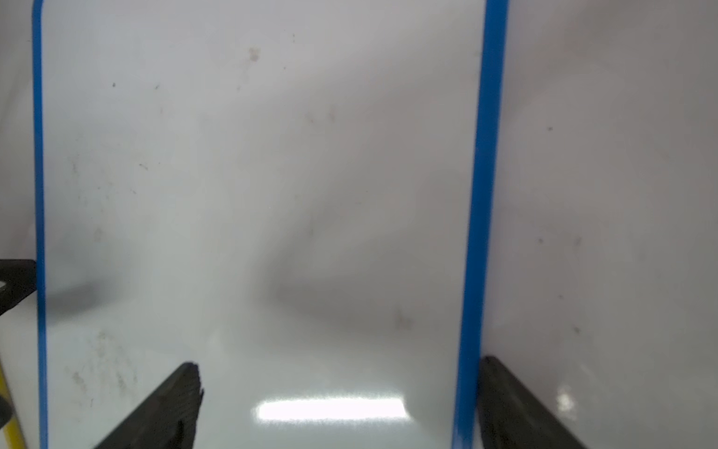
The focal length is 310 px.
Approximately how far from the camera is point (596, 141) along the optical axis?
96 millimetres

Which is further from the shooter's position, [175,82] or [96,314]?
[96,314]

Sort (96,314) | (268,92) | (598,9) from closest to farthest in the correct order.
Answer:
1. (598,9)
2. (268,92)
3. (96,314)

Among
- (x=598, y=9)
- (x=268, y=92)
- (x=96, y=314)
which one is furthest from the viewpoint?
(x=96, y=314)

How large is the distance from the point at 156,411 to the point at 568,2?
15.1 cm

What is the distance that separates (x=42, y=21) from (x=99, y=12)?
0.147 feet

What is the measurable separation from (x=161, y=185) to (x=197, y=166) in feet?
0.070

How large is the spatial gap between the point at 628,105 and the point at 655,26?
0.020m

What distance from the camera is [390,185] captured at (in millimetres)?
111

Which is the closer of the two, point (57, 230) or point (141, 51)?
point (141, 51)

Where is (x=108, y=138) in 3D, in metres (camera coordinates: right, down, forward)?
(-0.123, -0.039, 0.141)

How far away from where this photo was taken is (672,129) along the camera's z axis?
0.302 feet

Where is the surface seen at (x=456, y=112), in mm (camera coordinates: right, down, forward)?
(31, -34, 104)

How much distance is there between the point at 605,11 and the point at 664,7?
0.042ft

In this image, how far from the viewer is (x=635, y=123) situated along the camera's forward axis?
0.094 metres

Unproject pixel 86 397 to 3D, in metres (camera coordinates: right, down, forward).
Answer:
(-0.147, 0.086, 0.159)

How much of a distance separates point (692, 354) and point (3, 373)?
0.324 metres

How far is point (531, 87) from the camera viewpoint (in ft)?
0.323

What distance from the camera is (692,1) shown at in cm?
8.9

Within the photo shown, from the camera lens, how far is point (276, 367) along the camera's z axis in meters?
0.130

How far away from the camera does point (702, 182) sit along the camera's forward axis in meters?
0.092

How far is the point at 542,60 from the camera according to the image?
97 mm

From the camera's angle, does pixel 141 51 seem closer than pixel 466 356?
No
